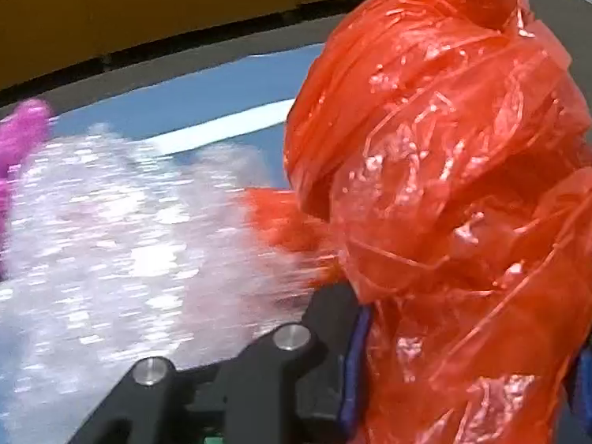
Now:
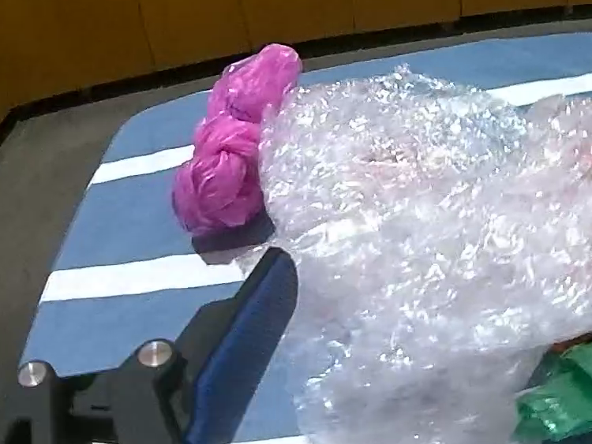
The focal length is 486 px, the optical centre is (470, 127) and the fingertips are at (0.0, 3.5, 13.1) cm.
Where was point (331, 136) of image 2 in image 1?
[46, 195]
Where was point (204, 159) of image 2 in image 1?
out of view
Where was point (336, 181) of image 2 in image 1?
[45, 235]
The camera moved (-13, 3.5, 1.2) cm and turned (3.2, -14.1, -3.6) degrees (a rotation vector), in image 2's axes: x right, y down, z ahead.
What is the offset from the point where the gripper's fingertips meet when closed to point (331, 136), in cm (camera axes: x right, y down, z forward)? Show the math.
In image 1: (46, 195)
Lens distortion: too large to triangulate
Depth by eye ~ 23.8 cm
Right of the camera ~ -7.0 cm
Down from the camera ~ 0.4 cm
Offset = (right, down, depth) - fingertips = (-7.0, 0.4, 23.8) - (0.0, 3.5, 13.1) = (-7.0, -3.1, 10.7) cm
Would closing now pinch that exact spot? no
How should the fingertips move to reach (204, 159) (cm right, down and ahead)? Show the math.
In image 1: out of view, so can't triangulate
Depth by eye ~ 25.8 cm
Right of the camera ~ -15.9 cm
Down from the camera ~ 1.9 cm
Offset = (right, down, depth) - fingertips = (-15.9, 1.9, 25.8) - (0.0, 3.5, 13.1) = (-15.9, -1.6, 12.7) cm
Would closing now pinch that exact spot? no
